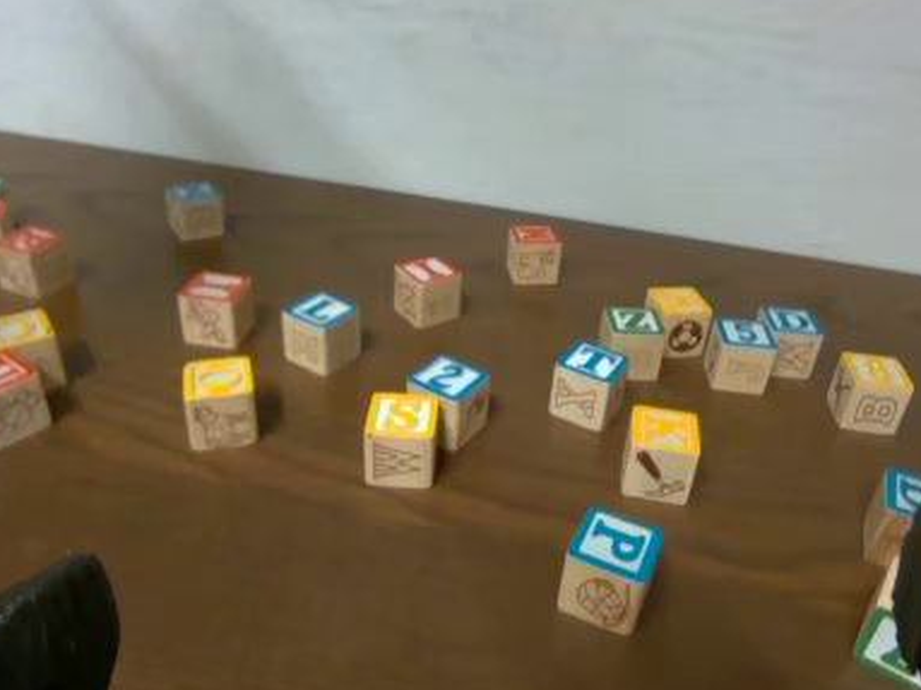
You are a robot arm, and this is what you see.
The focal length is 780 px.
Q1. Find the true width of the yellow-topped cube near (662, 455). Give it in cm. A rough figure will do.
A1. 3

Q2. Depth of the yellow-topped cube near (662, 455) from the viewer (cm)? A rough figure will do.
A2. 34

